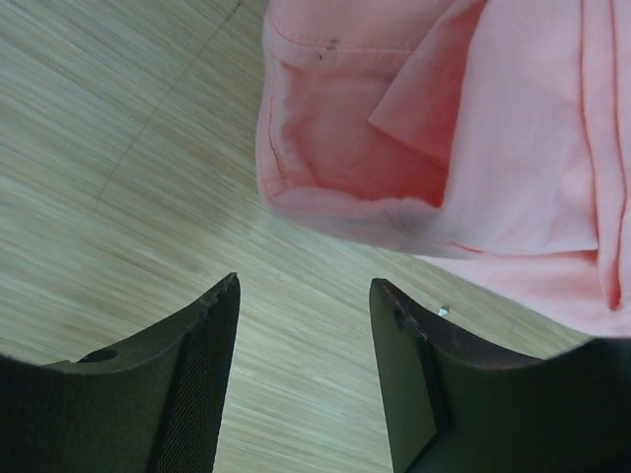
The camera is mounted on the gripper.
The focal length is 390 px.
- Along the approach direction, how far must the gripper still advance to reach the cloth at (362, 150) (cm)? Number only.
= 3.8
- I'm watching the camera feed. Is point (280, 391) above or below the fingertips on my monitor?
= below
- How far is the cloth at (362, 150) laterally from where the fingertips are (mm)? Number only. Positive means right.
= 21
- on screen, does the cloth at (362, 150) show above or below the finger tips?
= above
